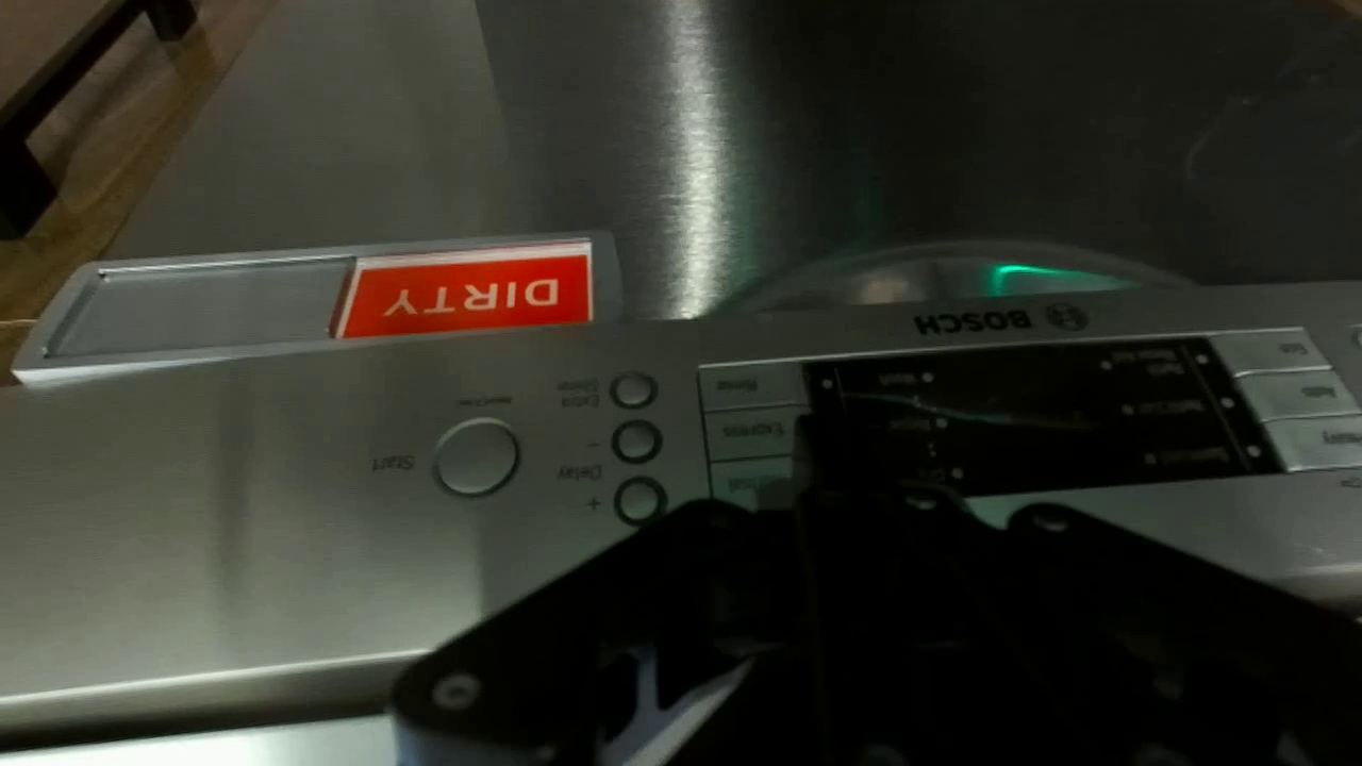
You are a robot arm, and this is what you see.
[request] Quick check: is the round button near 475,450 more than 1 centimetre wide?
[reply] yes
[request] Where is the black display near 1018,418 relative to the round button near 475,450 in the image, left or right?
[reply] right
